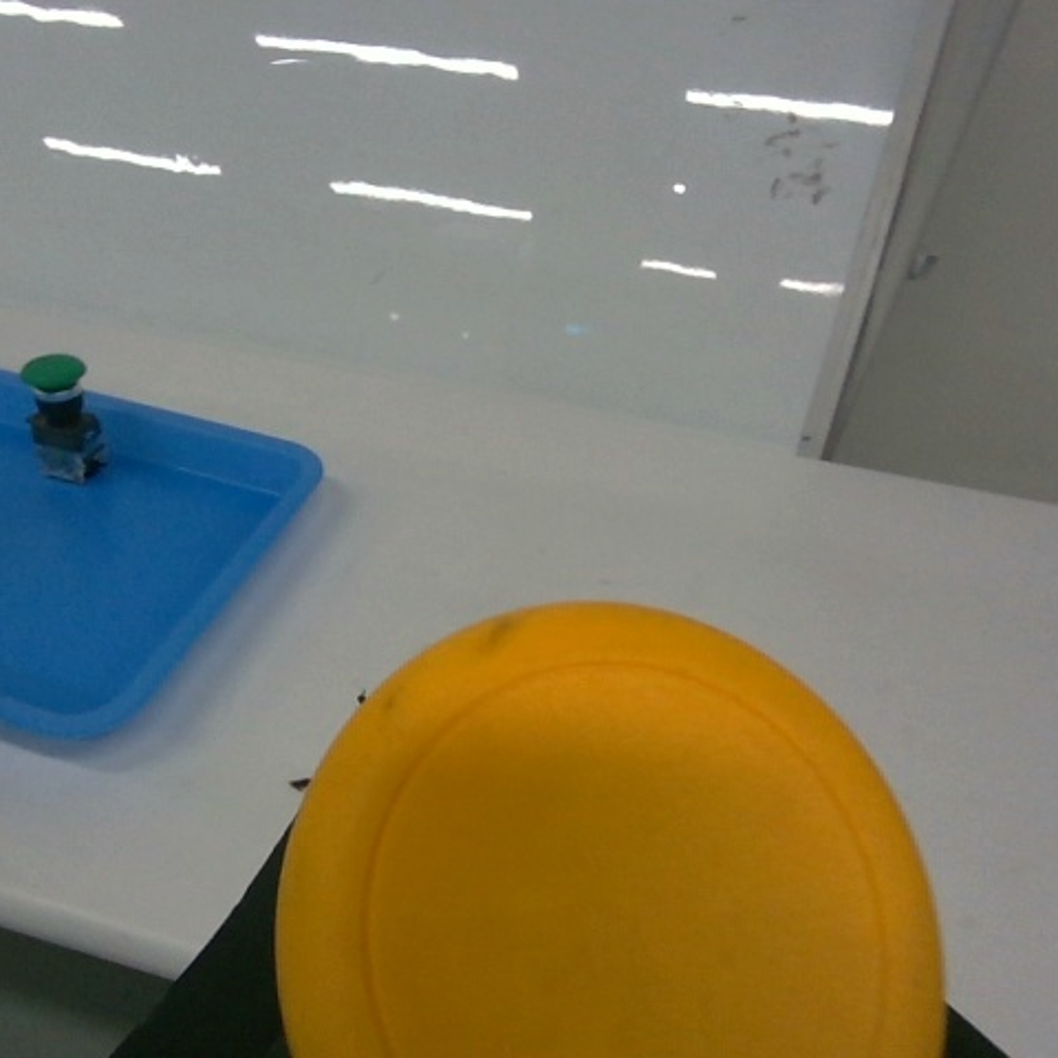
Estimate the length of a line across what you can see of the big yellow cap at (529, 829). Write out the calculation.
True size ≈ 5.0 cm
Edges: (294, 829), (909, 829)
Apparent size = 909 - 294 = 615 px
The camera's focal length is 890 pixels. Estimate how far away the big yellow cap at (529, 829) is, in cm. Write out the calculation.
Depth = focal length × true size / apparent size = 890 × 5.0 / 615 = 7.2 cm
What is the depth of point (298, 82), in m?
0.680
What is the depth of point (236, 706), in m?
0.440
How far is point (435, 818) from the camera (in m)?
0.072
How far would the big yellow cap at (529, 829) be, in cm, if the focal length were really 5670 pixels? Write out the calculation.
Depth = focal length × true size / apparent size = 5670 × 5.0 / 615 = 46.1 cm
